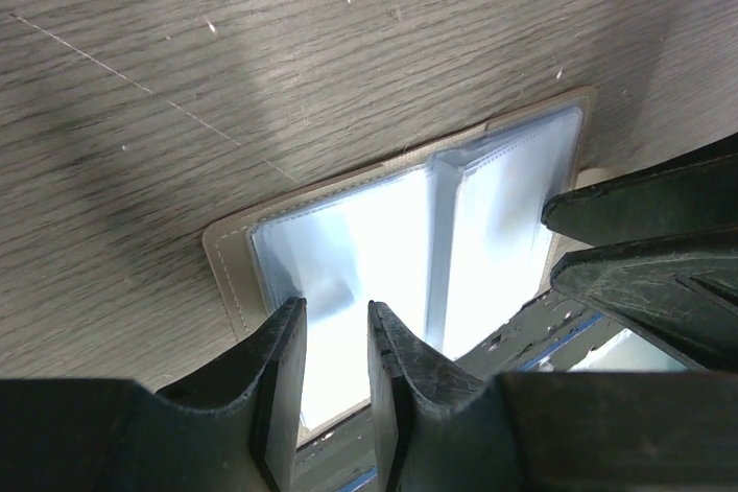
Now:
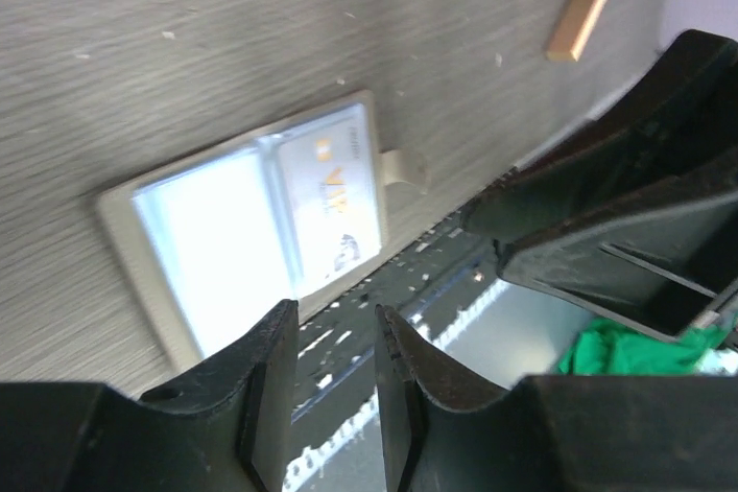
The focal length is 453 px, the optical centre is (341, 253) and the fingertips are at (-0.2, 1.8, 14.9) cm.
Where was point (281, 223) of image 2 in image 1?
[433, 261]
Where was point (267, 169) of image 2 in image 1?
[438, 201]
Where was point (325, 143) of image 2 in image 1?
[517, 160]
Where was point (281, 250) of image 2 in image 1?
[425, 293]
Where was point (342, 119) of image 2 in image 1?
[548, 128]
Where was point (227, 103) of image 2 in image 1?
[405, 105]
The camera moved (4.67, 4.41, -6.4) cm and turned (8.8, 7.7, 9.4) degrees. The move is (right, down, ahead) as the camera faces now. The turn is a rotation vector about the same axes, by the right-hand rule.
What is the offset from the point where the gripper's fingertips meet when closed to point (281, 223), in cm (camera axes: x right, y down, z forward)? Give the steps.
Match in image 1: (433, 261)
Lens distortion: small
With the camera's turn undone = (433, 261) rotated by (-8.8, -7.7, -9.4) degrees = (378, 320)
Shift in x = 378 - 281 = 97 px
Pixels from centre = 378 - 341 = 37 px
Depth = (focal length * move right - pixels from centre * move ahead) / shift = (453 * 4.67 - 37 * (-6.4)) / 97 = (2115.51 - (-236.8)) / 97 = 2352.31 / 97 = 24.3 cm
Right of the camera = (x - centre x) * depth / focal length = (281 - 341) * 24.3 / 453 = -3.2 cm
Down from the camera = (y - centre y) * depth / focal length = (223 - 253) * 24.3 / 453 = -1.6 cm
From the fingertips = (right, down, depth) - fingertips = (-3.2, -1.6, 24.3) - (-0.2, 1.8, 14.9) = (-3.0, -3.4, 9.4) cm
Would the fingertips close on that exact spot? no
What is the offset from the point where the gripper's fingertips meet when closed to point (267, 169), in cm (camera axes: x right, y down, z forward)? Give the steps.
Match in image 1: (438, 201)
Lens distortion: small
With the camera's turn undone = (438, 201) rotated by (-8.8, -7.7, -9.4) degrees = (372, 261)
Shift in x = 372 - 267 = 105 px
Pixels from centre = 372 - 341 = 31 px
Depth = (focal length * move right - pixels from centre * move ahead) / shift = (453 * 4.67 - 31 * (-6.4)) / 105 = (2115.51 - (-198.4)) / 105 = 2313.91 / 105 = 22.0 cm
Right of the camera = (x - centre x) * depth / focal length = (267 - 341) * 22.0 / 453 = -3.6 cm
Down from the camera = (y - centre y) * depth / focal length = (169 - 253) * 22.0 / 453 = -4.1 cm
From the fingertips = (right, down, depth) - fingertips = (-3.6, -4.1, 22.0) - (-0.2, 1.8, 14.9) = (-3.4, -5.9, 7.1) cm
Would the fingertips close on that exact spot? no
